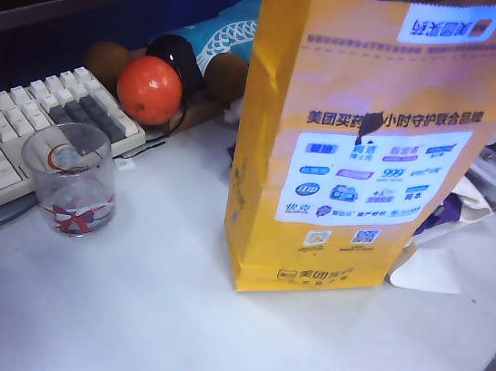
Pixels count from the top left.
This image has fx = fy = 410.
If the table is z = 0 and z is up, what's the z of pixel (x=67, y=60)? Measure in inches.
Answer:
1.8 inches.
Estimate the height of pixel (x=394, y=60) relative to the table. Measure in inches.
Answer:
9.8 inches.
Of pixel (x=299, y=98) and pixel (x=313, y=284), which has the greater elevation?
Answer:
Pixel (x=299, y=98).
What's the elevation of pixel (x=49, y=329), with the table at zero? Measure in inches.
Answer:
0.0 inches.
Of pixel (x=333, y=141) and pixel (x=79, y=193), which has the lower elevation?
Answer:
Pixel (x=79, y=193).
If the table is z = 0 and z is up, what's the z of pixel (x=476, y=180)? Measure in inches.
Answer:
1.3 inches.
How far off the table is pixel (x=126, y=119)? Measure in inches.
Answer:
1.7 inches.
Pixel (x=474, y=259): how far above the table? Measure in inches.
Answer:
0.0 inches.
